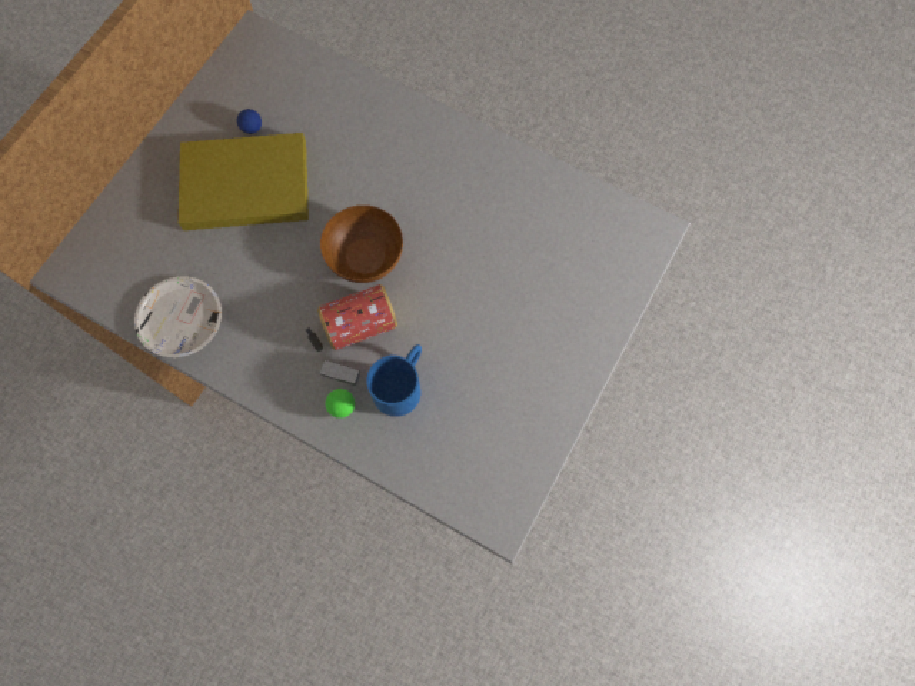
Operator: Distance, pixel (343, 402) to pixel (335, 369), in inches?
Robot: Approximately 2.8 inches
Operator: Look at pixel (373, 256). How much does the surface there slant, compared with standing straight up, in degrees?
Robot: Approximately 90 degrees
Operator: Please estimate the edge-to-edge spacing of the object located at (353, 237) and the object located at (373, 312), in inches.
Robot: Approximately 0.4 inches
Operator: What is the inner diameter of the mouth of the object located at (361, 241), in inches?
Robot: Approximately 5.2 inches
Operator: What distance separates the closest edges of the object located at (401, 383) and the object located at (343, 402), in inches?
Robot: Approximately 1.1 inches
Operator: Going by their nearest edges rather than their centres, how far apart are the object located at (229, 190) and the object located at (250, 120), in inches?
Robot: Approximately 0.6 inches
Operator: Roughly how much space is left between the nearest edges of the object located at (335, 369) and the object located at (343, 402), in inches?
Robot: Approximately 0.7 inches
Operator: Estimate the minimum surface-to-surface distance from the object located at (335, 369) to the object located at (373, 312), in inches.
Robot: Approximately 0.8 inches
